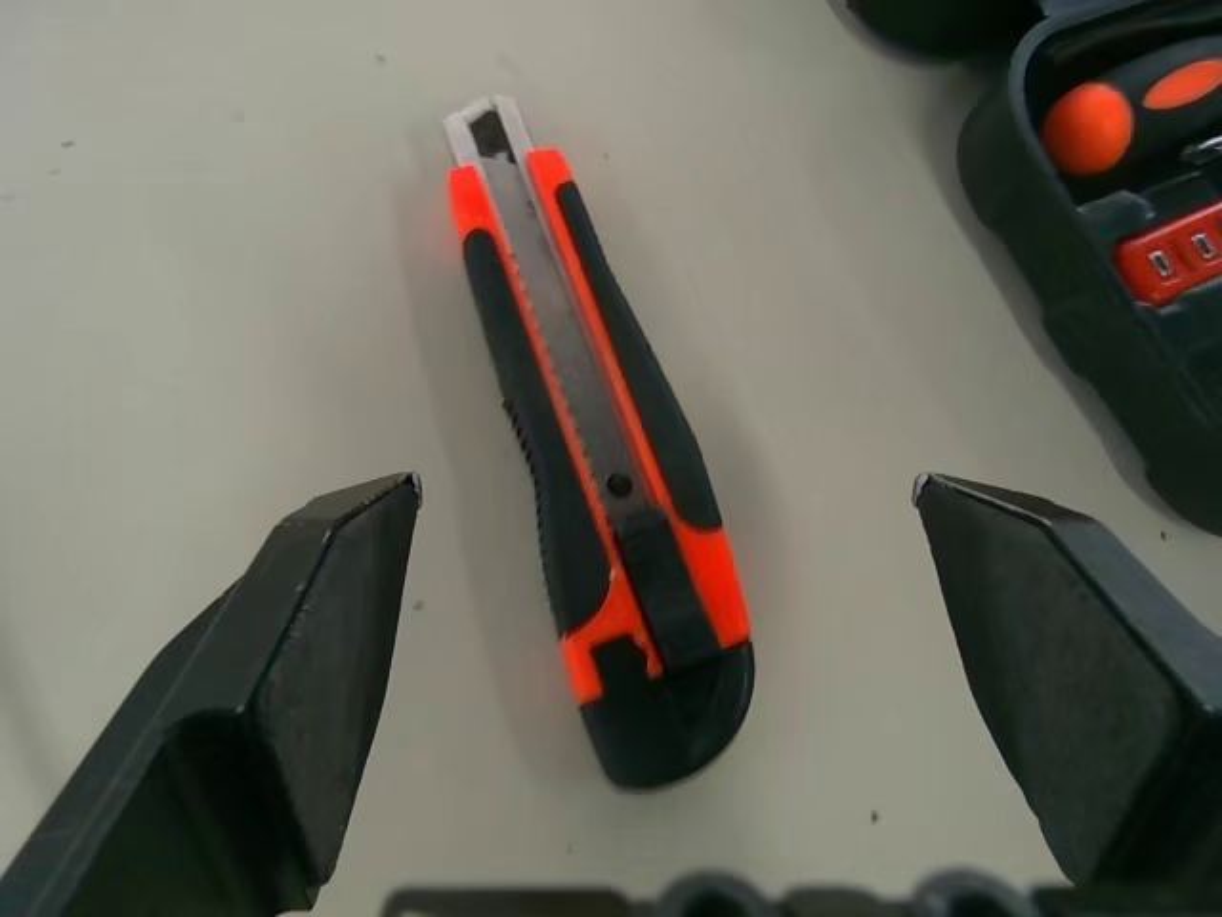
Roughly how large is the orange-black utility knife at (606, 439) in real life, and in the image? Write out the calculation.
True span ≈ 14.1 cm
Edge pixels: (532, 143), (689, 771)
Span in the image = √((689 - 532)² + (771 - 143)²) = 647 px
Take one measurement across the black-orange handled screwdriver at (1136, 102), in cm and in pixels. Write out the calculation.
True span ≈ 2.3 cm
Edge pixels: (1122, 66), (1157, 153)
Span in the image = √((1157 - 1122)² + (153 - 66)²) = 94 px
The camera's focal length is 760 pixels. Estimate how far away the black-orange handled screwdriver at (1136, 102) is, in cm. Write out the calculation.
Depth = focal length · true span / span in the image = 760 · 2.3 / 94 = 18.6 cm
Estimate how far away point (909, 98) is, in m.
0.200
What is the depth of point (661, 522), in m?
0.151
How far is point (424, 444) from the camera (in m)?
0.162
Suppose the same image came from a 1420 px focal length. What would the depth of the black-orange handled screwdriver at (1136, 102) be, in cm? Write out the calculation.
Depth = focal length · true span / span in the image = 1420 · 2.3 / 94 = 34.7 cm
